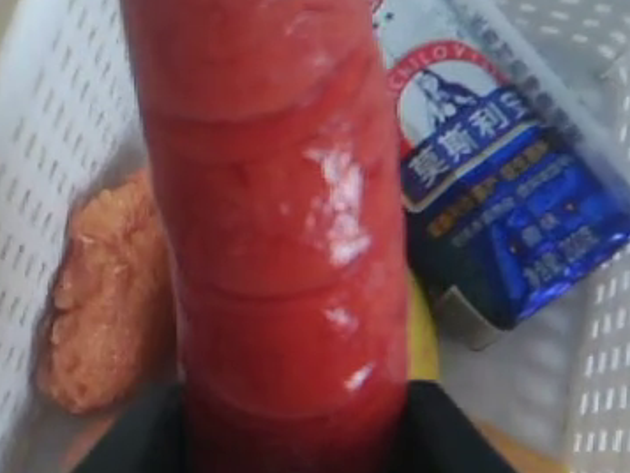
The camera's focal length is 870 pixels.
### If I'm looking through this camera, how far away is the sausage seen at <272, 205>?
8.4 centimeters

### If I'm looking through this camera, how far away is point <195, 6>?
7.9 centimeters

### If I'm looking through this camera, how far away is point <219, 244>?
8.6 centimeters

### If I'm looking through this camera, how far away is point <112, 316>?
19.6 centimeters

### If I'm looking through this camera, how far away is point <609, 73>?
24.8 centimeters

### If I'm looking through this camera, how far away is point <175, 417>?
10.2 centimeters

